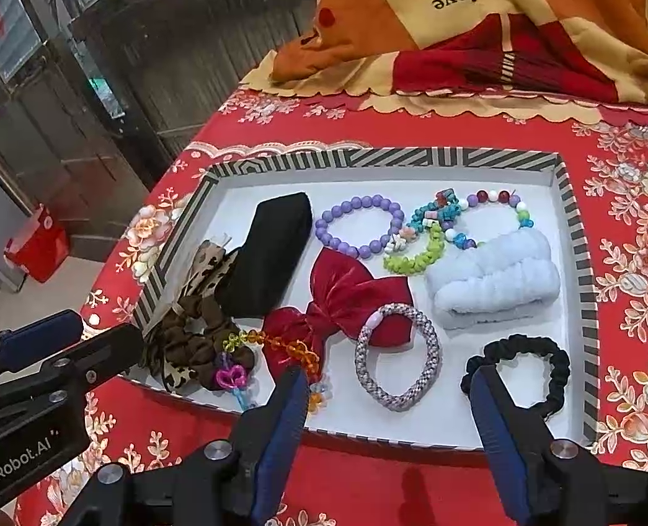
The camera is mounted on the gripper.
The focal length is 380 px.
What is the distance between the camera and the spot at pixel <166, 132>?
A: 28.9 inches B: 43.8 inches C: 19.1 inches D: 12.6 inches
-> B: 43.8 inches
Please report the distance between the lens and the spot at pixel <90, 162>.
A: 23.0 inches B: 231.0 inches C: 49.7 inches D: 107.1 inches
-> C: 49.7 inches
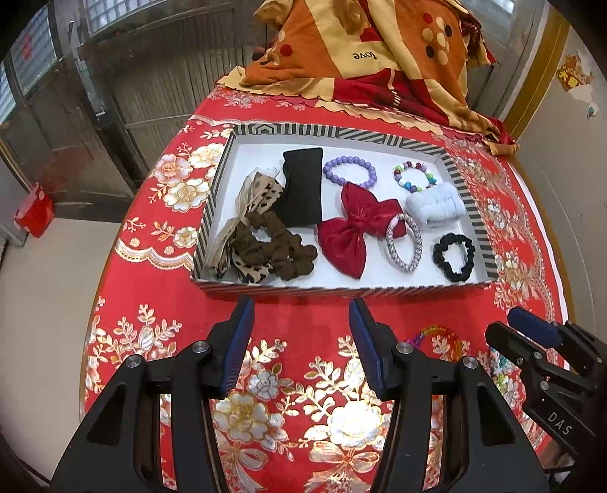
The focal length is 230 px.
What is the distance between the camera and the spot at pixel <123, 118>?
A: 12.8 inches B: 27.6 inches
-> B: 27.6 inches
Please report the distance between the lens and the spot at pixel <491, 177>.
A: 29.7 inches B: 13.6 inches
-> B: 13.6 inches
